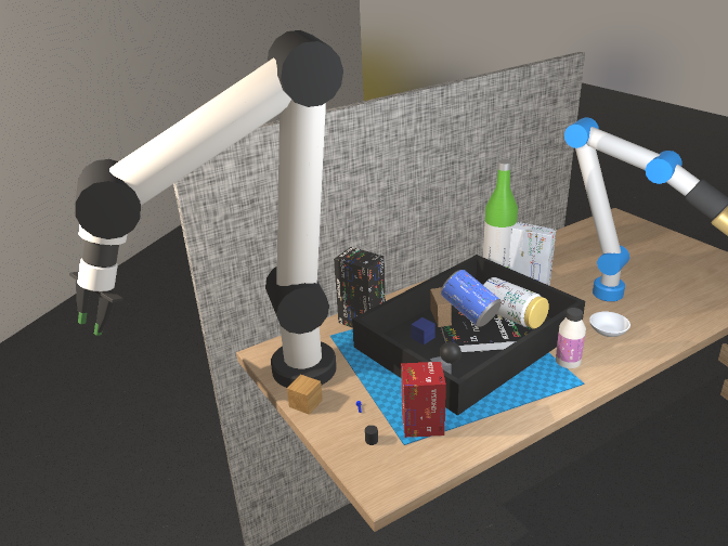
distance camera the bottle at (x=499, y=218) ~1.59 m
What distance separates the block at (x=304, y=394) from the camera? ~1.26 m
am i right that point (x=464, y=197) is further from camera than the box at (x=358, y=283) Yes
What depth does the camera see point (x=317, y=300) at? ~1.26 m
How far back from the lens is point (x=117, y=178)? ~1.08 m
Need depth of point (x=675, y=536) from the camera. ~2.05 m
If I'm looking through this camera, how far away is point (x=297, y=293)? ~1.24 m
